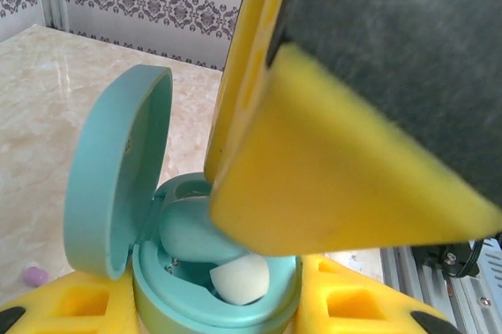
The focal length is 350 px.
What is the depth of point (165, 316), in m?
0.07
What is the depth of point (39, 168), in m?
0.43
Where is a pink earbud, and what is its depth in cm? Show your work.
Position in the image: (34, 273)
Edges: (23, 281), (45, 270)
Span in the image = sqrt((45 - 23)^2 + (281 - 270)^2) = 25 px
True span: about 2.1 cm
Depth = focal length * true span / span in the image = 350 * 2.1 / 25 = 29.4 cm
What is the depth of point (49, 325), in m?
0.06
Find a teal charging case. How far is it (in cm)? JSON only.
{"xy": [202, 307], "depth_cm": 7.2}
